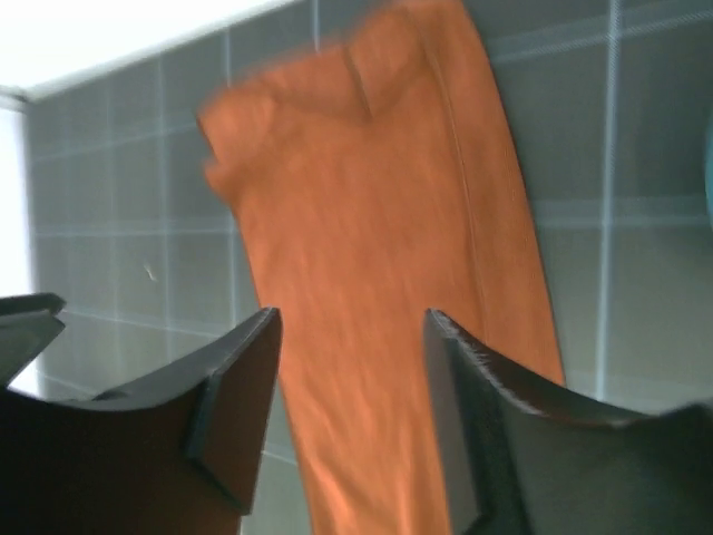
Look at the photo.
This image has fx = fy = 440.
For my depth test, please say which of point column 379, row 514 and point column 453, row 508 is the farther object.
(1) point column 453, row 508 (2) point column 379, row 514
2
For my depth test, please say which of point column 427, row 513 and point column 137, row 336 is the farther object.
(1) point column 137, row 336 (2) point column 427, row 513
1
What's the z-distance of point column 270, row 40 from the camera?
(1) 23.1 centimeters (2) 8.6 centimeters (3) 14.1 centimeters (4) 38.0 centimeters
4
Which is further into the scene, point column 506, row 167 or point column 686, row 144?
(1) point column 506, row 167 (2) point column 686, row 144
1
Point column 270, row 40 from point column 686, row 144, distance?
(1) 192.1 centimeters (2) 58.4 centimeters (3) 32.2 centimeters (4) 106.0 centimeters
3
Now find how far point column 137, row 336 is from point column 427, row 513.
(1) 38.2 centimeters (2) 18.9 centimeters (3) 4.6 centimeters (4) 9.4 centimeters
1
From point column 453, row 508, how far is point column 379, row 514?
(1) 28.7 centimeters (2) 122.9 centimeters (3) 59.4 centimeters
1
